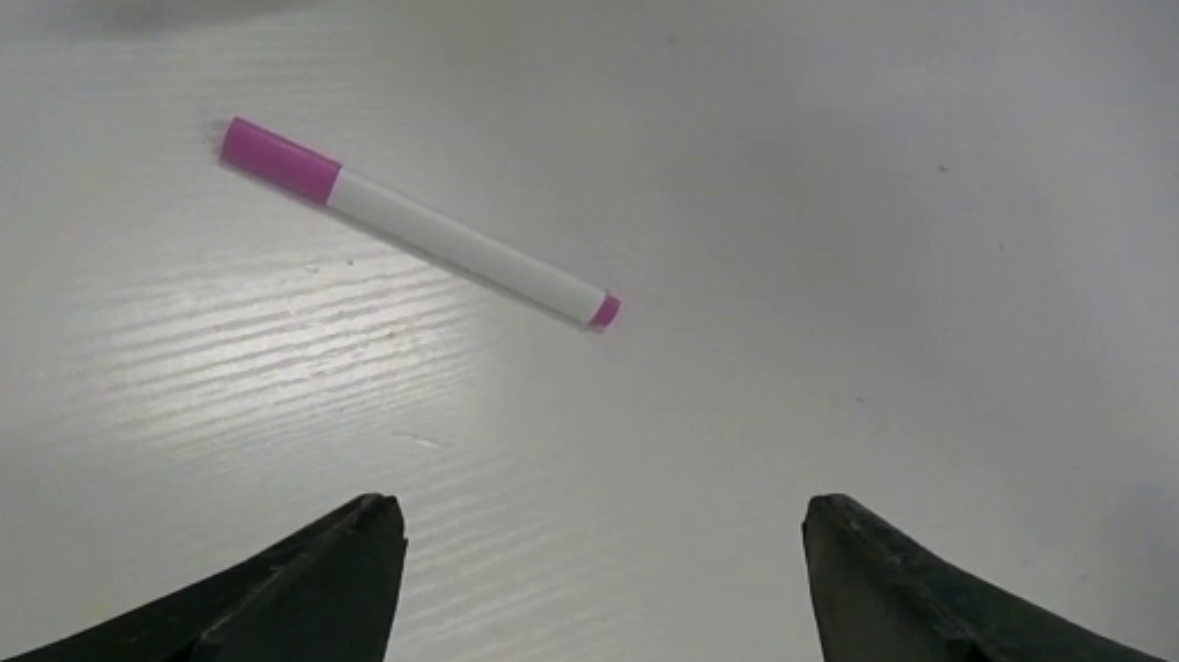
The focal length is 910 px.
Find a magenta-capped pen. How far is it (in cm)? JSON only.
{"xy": [409, 229], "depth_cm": 26.5}
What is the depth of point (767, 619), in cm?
29.2
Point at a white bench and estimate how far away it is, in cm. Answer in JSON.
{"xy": [974, 192], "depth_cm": 40.8}
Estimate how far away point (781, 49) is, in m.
0.37
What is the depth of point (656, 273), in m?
0.31
